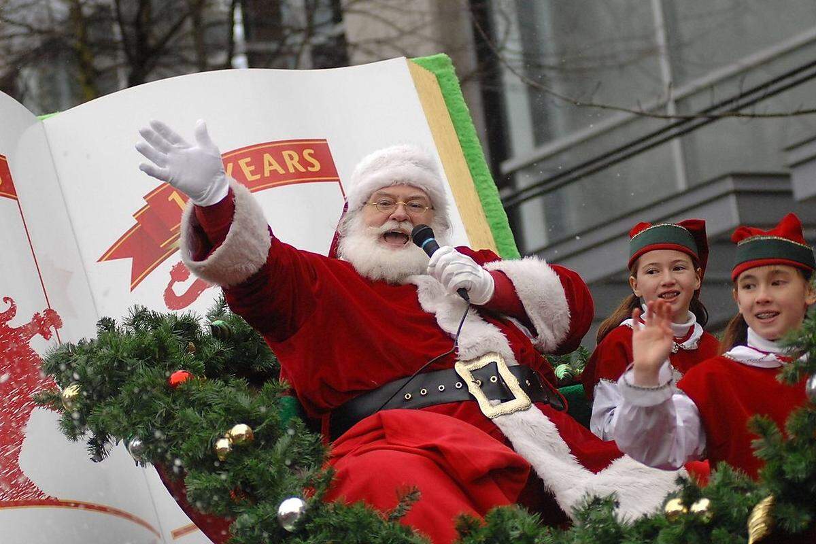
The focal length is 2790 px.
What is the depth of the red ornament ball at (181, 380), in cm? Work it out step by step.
Edges: (168, 384), (190, 372)
Physical size ≈ 6.0 cm
Size in the image = √((190 − 168)² + (384 − 372)²) = 25 px
Distance = focal length × physical size / size in the image = 2790 × 6.0 / 25 = 669.6 cm
